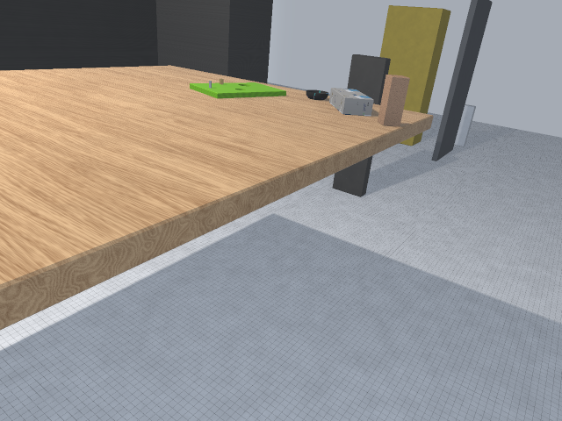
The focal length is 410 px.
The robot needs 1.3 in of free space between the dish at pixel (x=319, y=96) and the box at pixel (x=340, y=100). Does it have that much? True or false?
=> false
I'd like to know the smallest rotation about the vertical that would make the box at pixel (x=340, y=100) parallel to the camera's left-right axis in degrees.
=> 84°
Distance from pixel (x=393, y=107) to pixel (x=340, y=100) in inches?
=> 5.2 in
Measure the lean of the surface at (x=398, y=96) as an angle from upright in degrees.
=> 0°
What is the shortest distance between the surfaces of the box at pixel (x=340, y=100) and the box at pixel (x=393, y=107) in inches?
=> 1.8 in
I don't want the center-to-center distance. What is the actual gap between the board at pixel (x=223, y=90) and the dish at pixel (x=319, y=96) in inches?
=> 1.7 in
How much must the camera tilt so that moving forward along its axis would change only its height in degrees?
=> 66°
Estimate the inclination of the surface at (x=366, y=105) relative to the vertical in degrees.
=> 0°
